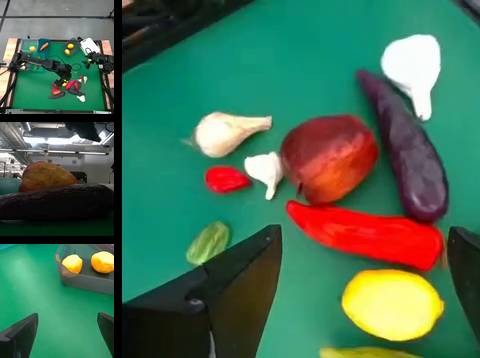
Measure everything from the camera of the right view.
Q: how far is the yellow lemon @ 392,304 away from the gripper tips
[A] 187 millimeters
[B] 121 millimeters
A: B
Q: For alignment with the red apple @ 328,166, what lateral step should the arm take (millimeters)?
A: 18 millimeters left
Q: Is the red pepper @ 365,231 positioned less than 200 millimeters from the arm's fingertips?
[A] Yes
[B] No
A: A
